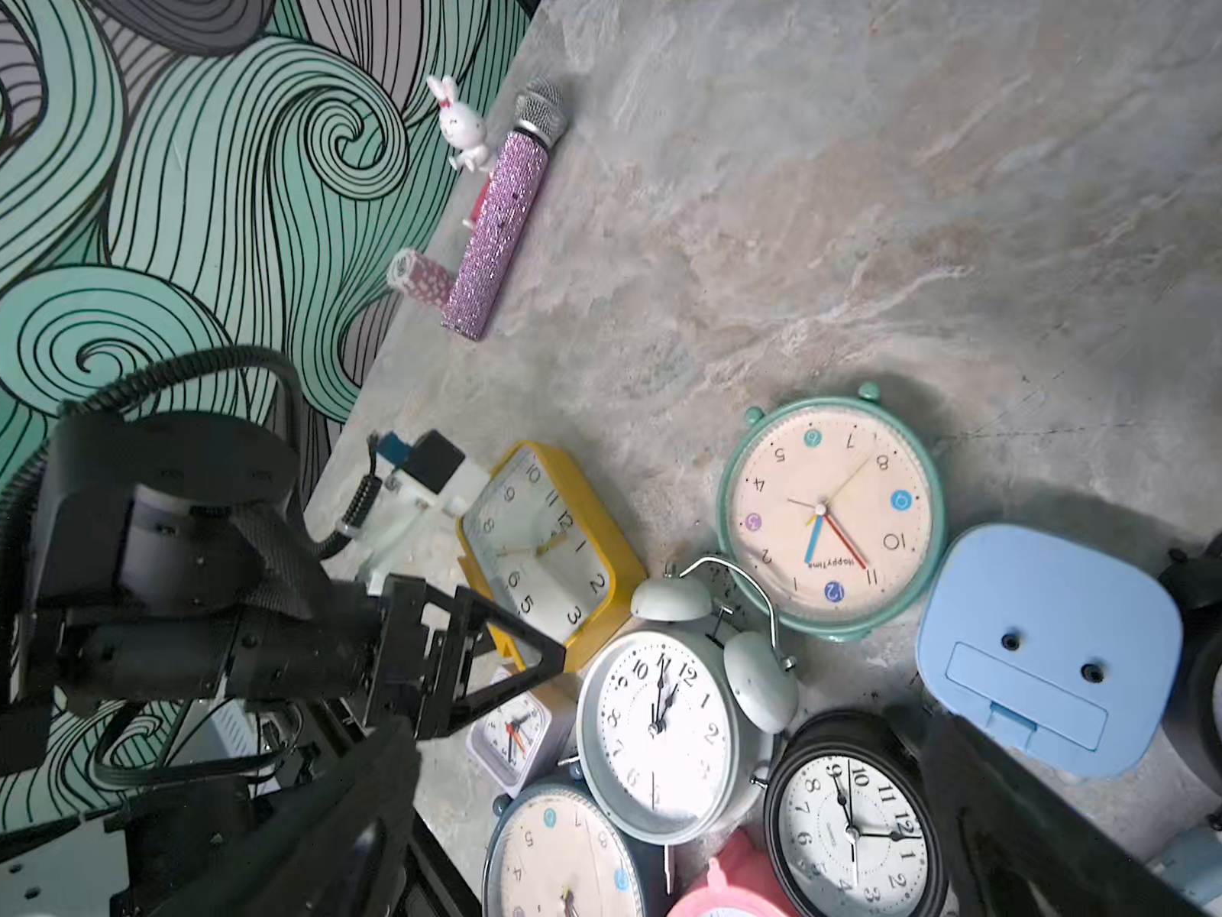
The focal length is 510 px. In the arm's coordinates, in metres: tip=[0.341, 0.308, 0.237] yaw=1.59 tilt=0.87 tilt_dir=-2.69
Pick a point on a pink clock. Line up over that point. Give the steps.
Pink clock: at (732, 886)
Spot straight below the gripper: (846, 666)
Offset right in the image ≈ -0.059 m
Offset up in the image ≈ -0.096 m
Image right, in the arm's axes = (cos(yaw), sin(yaw)) = (cos(1.59), sin(1.59)) = (-0.019, 1.000)
Image up, in the arm's axes = (-sin(yaw), cos(yaw)) = (-1.000, -0.019)
Move = offset right · image right + offset up · image up = -0.059 · (-0.019, 1.000) + (-0.096) · (-1.000, -0.019) = (0.097, -0.057) m
Target = tip + move = (0.341, 0.308) + (0.097, -0.057) = (0.438, 0.251) m
Length of the move = √(0.097² + (-0.057)²) = 0.113 m
Lined up to begin with (within 0.02 m)? 0.113 ≥ 0.02, so no
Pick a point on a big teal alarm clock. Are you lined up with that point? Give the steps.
Big teal alarm clock: at (829, 485)
Spot straight below the gripper: (846, 666)
Offset right in the image ≈ 0.003 m
Offset up in the image ≈ 0.091 m
Image right, in the arm's axes = (cos(yaw), sin(yaw)) = (cos(1.59), sin(1.59)) = (-0.019, 1.000)
Image up, in the arm's axes = (-sin(yaw), cos(yaw)) = (-1.000, -0.019)
Move = offset right · image right + offset up · image up = 0.003 · (-0.019, 1.000) + 0.091 · (-1.000, -0.019) = (-0.091, 0.001) m
Target = tip + move = (0.341, 0.308) + (-0.091, 0.001) = (0.250, 0.309) m
Length of the move = √((-0.091)² + 0.001²) = 0.091 m
Lined up (within 0.02 m)? 0.091 ≥ 0.02, so no
